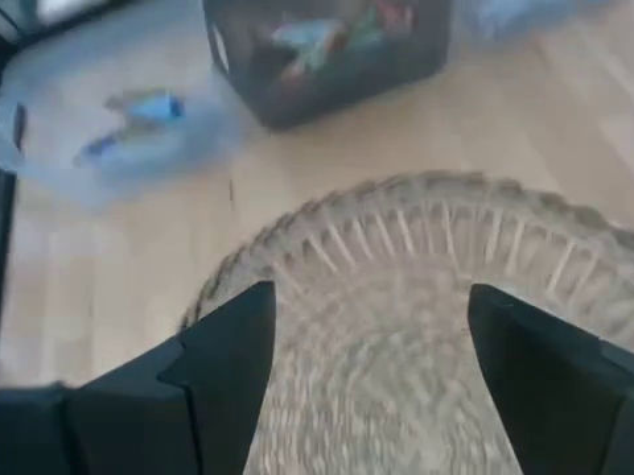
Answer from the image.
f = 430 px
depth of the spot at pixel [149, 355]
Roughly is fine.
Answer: about 7 centimetres
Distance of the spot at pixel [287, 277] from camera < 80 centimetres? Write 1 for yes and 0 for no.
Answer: 1
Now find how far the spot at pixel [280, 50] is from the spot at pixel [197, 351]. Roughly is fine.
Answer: about 31 centimetres
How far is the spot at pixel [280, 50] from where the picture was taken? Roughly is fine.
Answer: about 33 centimetres
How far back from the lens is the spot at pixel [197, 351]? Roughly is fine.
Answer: about 7 centimetres
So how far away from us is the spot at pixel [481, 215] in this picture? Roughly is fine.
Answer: about 29 centimetres
